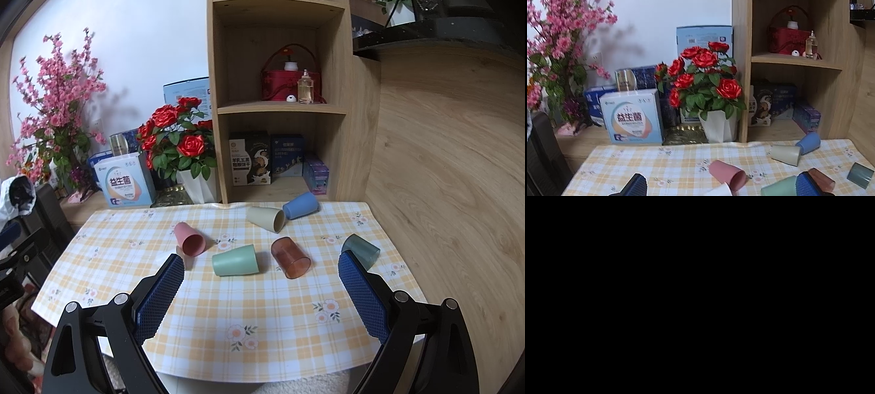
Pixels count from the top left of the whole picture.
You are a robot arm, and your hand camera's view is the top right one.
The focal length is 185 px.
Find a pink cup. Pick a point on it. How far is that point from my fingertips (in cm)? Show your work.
Where the fingertips would meet: pixel (719, 169), depth ≈ 13.1 cm
Pink cup: pixel (727, 174), depth ≈ 50.9 cm
Ahead = object depth - fingertip depth = 50.9 - 13.1 = 37.8 cm
Right of the fingertips ≈ 2.2 cm
Down from the fingertips ≈ 11.8 cm
Total distance = √(ahead² + right² + down²) = √(37.8² + 2.2² + 11.8²) = 39.7 cm
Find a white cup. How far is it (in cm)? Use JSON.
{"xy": [718, 195], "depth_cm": 45.2}
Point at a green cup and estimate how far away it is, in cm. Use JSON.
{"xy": [778, 190], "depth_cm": 45.5}
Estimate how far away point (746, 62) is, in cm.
61.2
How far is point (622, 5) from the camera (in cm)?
77.6
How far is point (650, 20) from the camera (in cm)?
83.6
